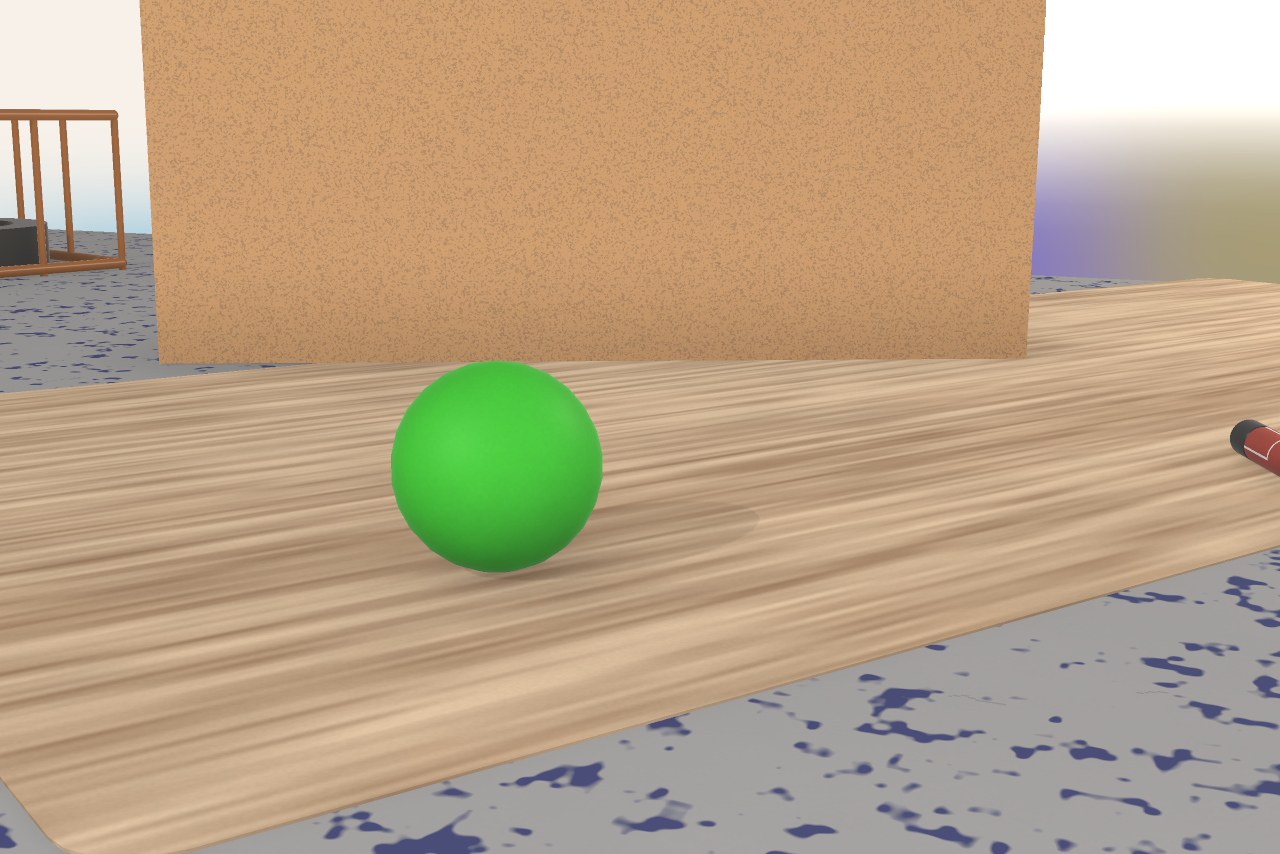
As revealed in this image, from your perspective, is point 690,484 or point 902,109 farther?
point 902,109

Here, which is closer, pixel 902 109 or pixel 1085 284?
pixel 902 109

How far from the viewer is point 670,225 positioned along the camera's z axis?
0.531m

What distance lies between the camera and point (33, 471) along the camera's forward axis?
14.56 inches

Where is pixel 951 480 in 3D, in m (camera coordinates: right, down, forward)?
(0.074, 0.013, 0.368)

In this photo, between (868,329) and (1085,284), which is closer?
(868,329)

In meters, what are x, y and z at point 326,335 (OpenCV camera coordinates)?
(-0.106, -0.031, 0.529)

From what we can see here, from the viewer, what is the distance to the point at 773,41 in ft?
1.712

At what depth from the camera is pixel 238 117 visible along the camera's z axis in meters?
0.512

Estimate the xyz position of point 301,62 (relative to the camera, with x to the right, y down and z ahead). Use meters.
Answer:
(-0.111, -0.119, 0.510)

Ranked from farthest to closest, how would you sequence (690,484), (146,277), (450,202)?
(146,277), (450,202), (690,484)

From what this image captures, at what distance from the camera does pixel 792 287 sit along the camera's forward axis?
0.539 m

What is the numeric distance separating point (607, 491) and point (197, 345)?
0.743 feet

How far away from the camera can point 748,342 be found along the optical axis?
54.2cm

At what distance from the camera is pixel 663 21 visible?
51.7 cm

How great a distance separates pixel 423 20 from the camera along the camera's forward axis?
511 millimetres

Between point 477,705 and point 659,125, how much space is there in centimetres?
33.1

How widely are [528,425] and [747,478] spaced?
0.105m

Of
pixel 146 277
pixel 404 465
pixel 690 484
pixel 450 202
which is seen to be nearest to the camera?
pixel 404 465

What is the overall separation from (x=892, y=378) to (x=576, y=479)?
24.9 centimetres

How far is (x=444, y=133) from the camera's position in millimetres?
519

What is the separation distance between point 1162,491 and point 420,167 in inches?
10.70

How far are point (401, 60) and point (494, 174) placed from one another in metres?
0.048
